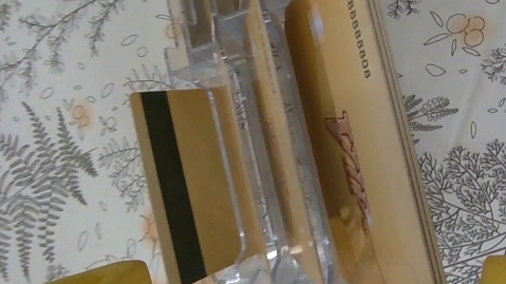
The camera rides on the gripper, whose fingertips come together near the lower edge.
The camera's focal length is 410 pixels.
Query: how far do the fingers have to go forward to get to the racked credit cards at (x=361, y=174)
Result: 0.016 meters
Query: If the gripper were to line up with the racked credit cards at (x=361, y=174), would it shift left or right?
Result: right
